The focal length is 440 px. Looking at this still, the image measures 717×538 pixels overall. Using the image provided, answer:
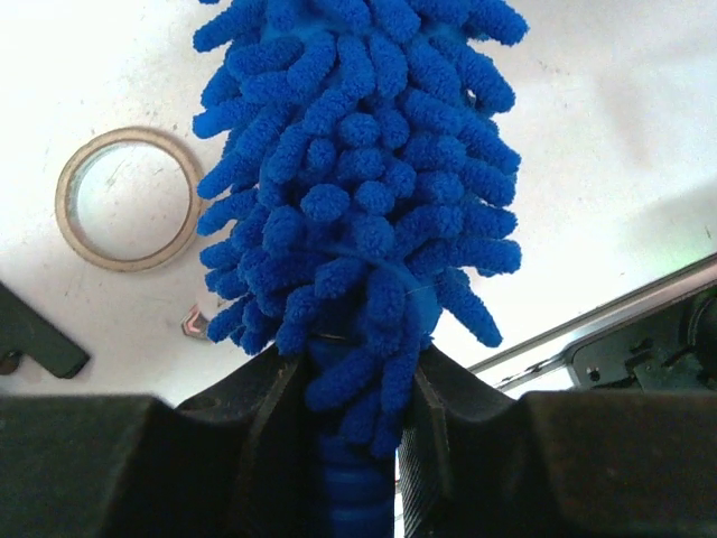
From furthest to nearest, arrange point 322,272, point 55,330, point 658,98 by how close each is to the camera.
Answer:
point 658,98 → point 55,330 → point 322,272

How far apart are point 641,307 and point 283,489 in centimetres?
28.7

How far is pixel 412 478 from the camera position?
0.307 feet

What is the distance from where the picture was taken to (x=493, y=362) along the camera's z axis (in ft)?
0.93

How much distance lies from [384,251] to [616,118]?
0.903 ft

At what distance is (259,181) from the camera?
104 mm

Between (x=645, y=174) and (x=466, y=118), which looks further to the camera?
(x=645, y=174)

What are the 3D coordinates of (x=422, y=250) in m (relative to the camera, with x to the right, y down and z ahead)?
(0.015, -0.004, 0.104)

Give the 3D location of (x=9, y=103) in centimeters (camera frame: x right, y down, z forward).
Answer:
(-23.1, -10.9, 28.8)

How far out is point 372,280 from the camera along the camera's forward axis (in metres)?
0.10

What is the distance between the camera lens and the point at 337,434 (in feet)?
0.34

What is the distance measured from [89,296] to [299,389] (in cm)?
24.5

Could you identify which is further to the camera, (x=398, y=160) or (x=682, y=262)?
(x=682, y=262)

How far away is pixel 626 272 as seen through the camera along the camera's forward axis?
28.6 centimetres

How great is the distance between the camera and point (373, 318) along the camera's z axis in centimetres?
9.8

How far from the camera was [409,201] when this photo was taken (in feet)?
0.34

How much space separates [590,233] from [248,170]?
0.826ft

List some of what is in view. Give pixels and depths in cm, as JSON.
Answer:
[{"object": "duster", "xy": [359, 168], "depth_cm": 9.7}]
